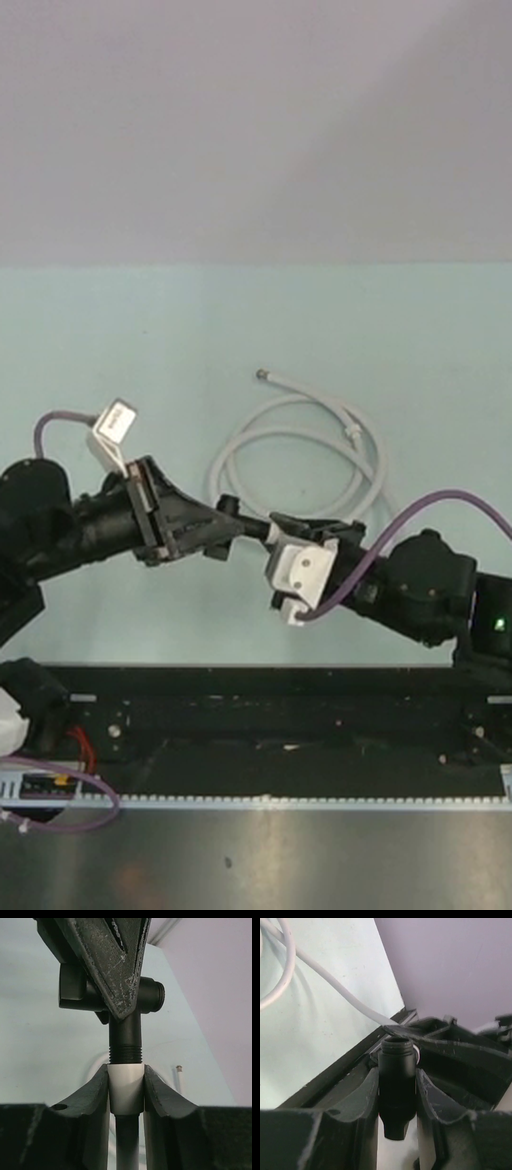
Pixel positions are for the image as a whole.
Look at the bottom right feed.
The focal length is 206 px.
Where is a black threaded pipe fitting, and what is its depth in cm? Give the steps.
Position in the image: (396, 1075)
Endpoints: (396, 1037), (396, 1140)
Apparent size = 1140 − 1037 = 103 px
Real size ≈ 6.4 cm
Distance = focal length × real size ÷ apparent size = 206 × 6.4 ÷ 103 = 12.8 cm
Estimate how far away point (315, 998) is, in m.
0.426
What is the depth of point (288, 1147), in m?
0.035
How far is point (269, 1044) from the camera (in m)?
0.330
